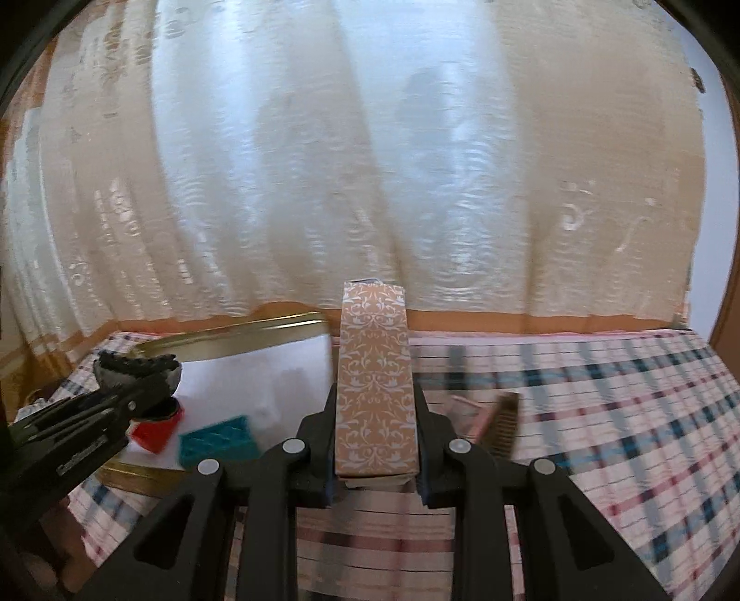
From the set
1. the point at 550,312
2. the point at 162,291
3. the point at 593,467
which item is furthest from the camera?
the point at 162,291

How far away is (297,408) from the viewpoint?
0.835ft

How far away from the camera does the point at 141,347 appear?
294mm

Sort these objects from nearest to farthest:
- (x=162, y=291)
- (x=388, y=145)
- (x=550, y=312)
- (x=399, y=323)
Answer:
(x=399, y=323), (x=388, y=145), (x=550, y=312), (x=162, y=291)

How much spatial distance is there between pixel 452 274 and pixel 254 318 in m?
0.267

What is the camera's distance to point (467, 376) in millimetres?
278

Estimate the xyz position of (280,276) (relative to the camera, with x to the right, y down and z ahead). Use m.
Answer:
(-0.123, -0.055, 0.358)

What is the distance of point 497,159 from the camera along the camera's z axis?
21.6 cm

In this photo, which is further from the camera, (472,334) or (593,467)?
(472,334)

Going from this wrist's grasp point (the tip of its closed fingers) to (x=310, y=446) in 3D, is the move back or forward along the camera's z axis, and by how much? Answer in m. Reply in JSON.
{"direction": "back", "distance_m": 0.051}

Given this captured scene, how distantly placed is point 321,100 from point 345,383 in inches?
9.96

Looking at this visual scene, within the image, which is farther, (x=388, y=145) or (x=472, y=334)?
(x=472, y=334)

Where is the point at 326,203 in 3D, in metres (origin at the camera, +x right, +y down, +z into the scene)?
(-0.047, -0.116, 0.267)

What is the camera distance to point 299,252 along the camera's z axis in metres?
0.321

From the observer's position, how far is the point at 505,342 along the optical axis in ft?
1.002

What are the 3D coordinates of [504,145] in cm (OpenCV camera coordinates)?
(12.1, -16.0, 20.7)

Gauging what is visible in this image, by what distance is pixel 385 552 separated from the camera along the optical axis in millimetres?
138

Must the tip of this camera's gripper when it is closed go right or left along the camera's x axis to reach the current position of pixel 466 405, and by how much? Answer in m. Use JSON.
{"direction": "right", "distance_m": 0.078}

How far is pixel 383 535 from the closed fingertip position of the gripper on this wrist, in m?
0.112

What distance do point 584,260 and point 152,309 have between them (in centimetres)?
65.3

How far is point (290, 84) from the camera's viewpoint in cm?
20.0

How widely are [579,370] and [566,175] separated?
213mm

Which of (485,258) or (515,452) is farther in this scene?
(485,258)

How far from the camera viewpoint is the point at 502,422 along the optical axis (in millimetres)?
207

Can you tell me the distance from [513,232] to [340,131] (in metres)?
0.196

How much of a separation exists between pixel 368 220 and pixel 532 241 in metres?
0.178

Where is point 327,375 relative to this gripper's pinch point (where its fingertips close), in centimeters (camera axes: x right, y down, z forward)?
(-4.8, 2.2, 15.8)
